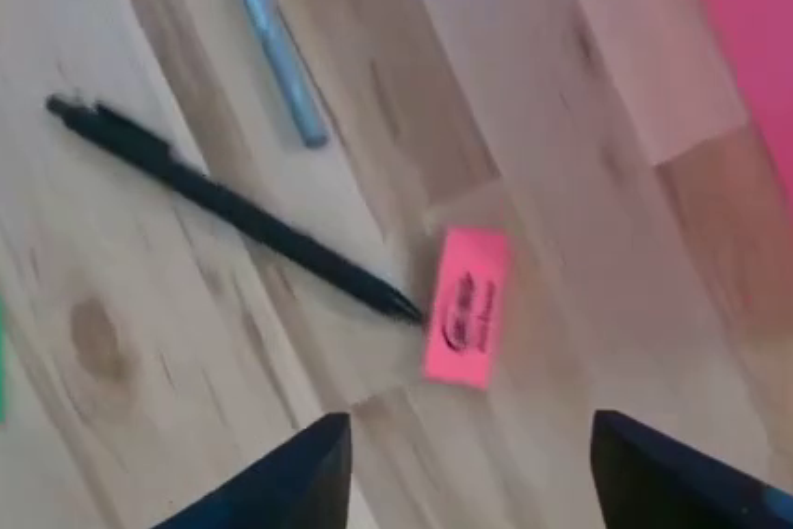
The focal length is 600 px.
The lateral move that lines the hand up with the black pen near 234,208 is 73 millimetres to the left.
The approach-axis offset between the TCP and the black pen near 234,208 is 105 millimetres.
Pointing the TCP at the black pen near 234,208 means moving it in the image up.
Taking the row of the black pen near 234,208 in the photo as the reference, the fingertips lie below it.
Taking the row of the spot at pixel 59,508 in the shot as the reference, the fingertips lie above it.
